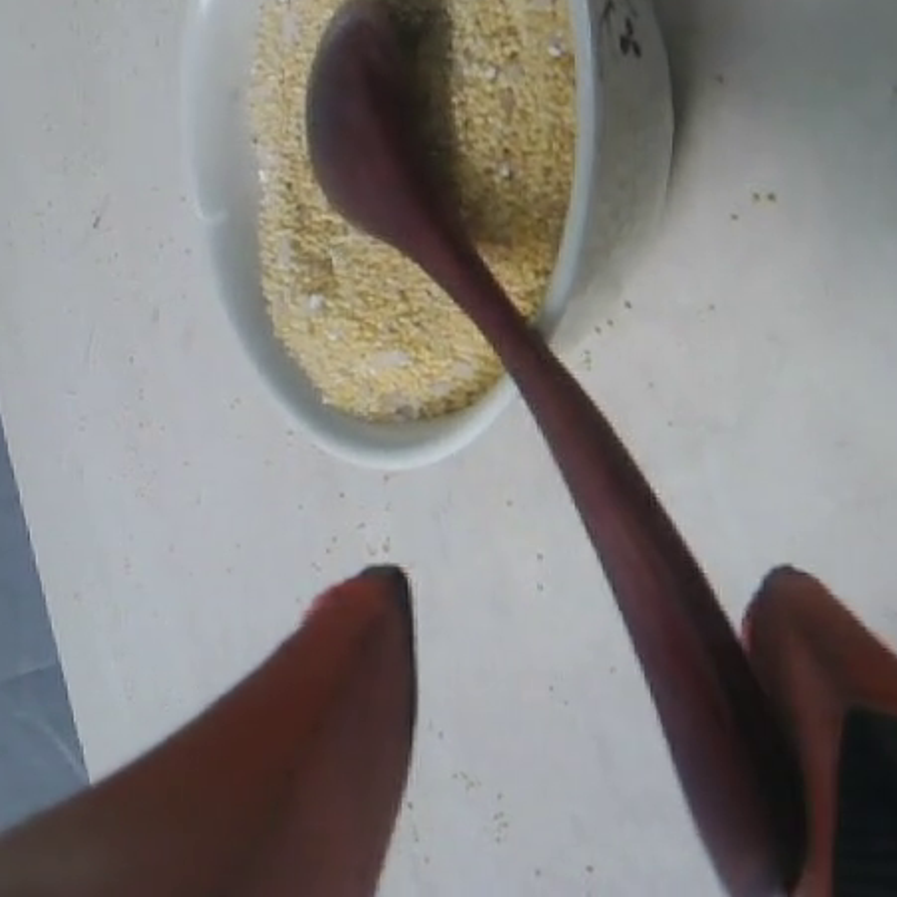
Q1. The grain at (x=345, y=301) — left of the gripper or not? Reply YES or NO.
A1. YES

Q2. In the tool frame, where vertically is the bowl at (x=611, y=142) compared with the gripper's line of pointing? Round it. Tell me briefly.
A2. Looks like 5 centimeters up.

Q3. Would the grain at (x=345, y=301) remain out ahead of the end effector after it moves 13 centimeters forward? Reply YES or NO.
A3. NO

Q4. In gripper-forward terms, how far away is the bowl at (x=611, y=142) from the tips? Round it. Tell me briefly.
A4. 5 centimeters along the approach axis.

